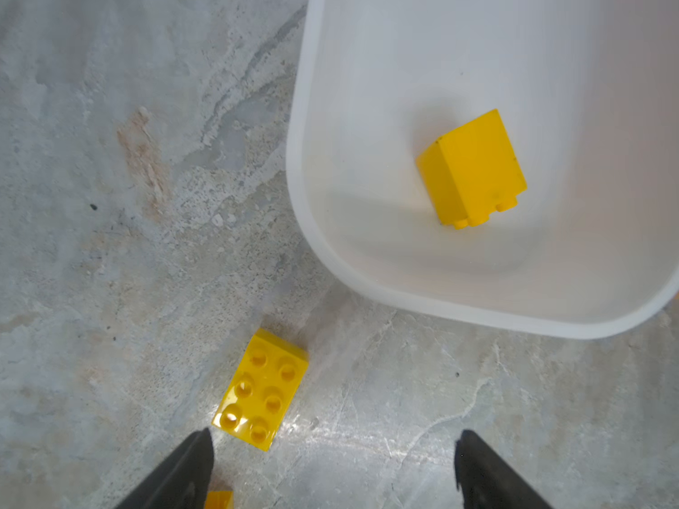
Q1. Once the photo is flipped top to bottom, which side of the frame holds the yellow brick at column 467, row 166, right or left?
A1. right

Q2. Measuring x from the photo's centre, increasing to the right, is the yellow brick at column 467, row 166's horizontal error negative or positive?
A2. positive

Q3. Ignoring the half of the frame that the part of the white tub at column 608, row 79 is missing from, which half remains to look at, left or right?
A3. right

